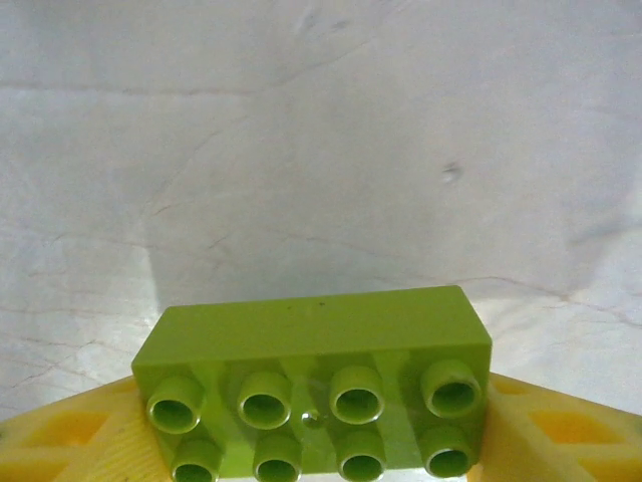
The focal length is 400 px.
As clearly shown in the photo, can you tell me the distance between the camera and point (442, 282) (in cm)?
11.3

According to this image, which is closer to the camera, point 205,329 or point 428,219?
point 205,329

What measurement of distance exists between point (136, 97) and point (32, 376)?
90 millimetres

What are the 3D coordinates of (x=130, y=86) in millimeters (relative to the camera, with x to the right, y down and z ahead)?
(-43, -36, 91)

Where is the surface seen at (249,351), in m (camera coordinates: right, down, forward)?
(-0.012, 0.019, 0.070)

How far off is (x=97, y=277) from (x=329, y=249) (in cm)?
6.4

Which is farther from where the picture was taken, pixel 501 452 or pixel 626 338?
pixel 626 338

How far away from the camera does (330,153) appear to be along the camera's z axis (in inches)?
3.88

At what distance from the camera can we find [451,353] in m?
0.068

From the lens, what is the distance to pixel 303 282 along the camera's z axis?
111 mm

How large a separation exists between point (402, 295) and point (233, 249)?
0.048 metres

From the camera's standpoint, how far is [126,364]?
0.118m

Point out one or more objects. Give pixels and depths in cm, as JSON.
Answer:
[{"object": "lime green brick", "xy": [321, 332], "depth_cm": 7.3}]

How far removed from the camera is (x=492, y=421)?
0.233 ft

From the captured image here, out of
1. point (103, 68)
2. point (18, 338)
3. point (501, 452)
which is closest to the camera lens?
point (501, 452)

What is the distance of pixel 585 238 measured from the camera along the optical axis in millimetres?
110

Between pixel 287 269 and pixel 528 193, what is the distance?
0.224 feet

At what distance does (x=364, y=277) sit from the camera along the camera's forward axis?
0.365ft
